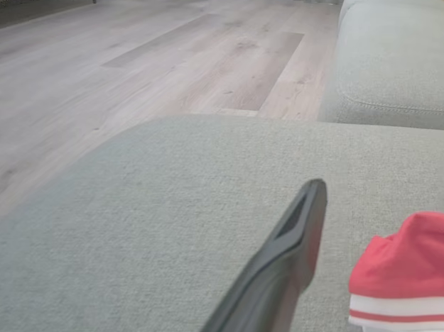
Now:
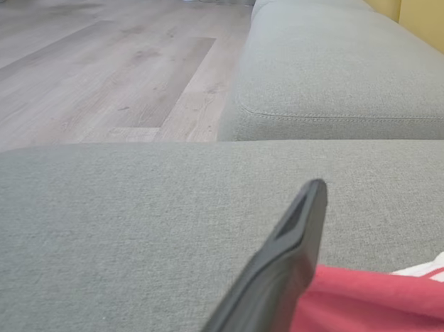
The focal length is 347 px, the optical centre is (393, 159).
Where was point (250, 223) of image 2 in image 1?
[371, 186]
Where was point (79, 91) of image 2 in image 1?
[192, 74]
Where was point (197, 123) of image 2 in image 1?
[288, 109]
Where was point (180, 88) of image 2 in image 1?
[273, 77]
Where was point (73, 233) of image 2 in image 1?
[241, 178]
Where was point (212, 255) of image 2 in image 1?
[345, 205]
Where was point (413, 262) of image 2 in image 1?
out of view
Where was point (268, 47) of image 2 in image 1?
[363, 44]
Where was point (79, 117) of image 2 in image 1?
[192, 97]
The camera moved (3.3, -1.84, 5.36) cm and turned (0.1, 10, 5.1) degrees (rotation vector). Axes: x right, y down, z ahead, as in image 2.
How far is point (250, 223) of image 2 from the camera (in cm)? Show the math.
Match in image 1: (371, 186)
Lens distortion: small
Corrected for the turn = (371, 186) rotated by (-0.1, -10, -5.1) degrees = (312, 192)
Parallax in x = 312 - 250 = 62 px
Pixels from centre = 312 - 393 = -81 px
Depth = (focal length × move right - pixels from centre × move ahead) / parallax = (347 × 3.3 - (-81) × 5.36) / 62 = (1145.1 - (-434.16)) / 62 = 1579.26 / 62 = 25.5 cm
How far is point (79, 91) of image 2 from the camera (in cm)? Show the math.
Match in image 1: (192, 74)
Lens distortion: too large to triangulate
Estimated depth ≈ 122.3 cm
